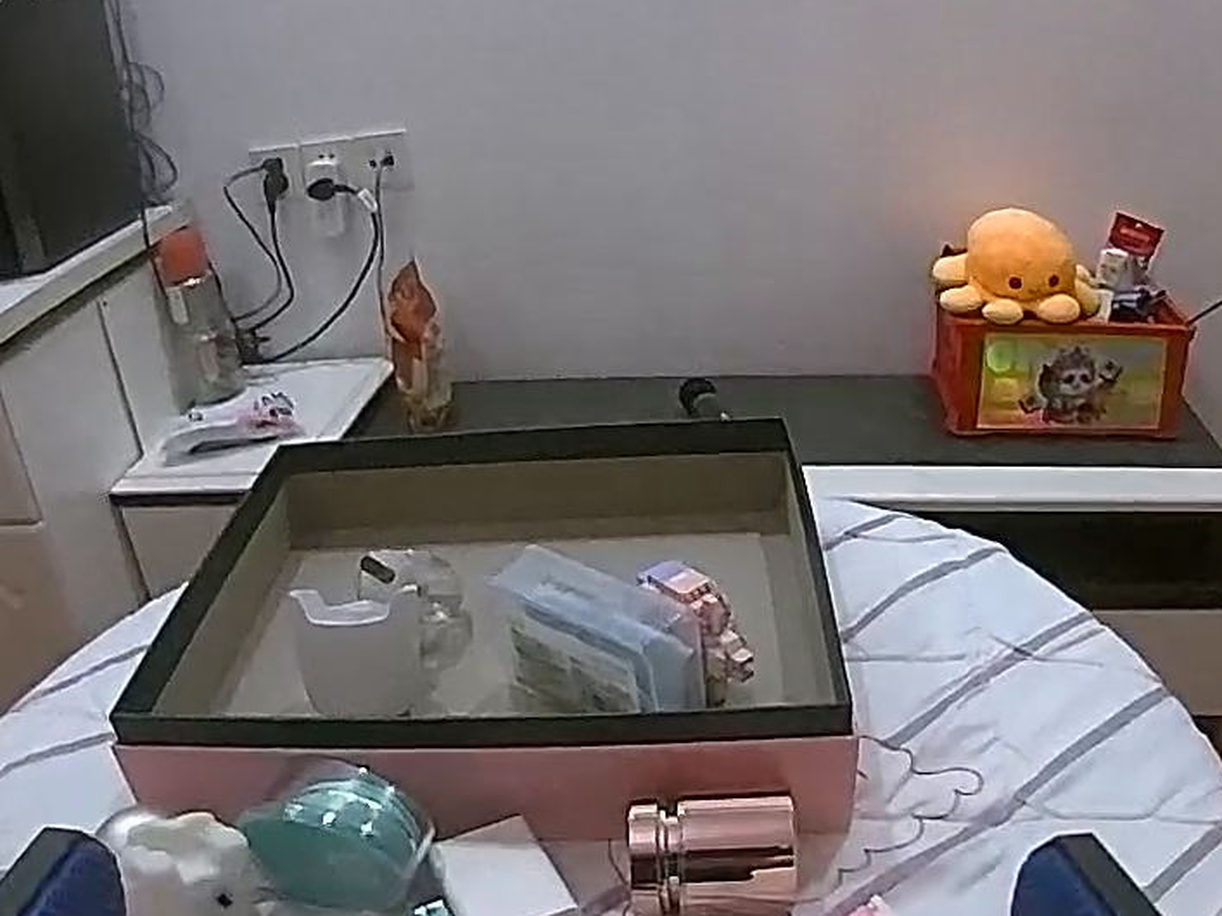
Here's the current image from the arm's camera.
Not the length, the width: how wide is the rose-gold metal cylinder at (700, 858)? Close to 5.3 cm.
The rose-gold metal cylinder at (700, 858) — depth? 33.0 cm from the camera.
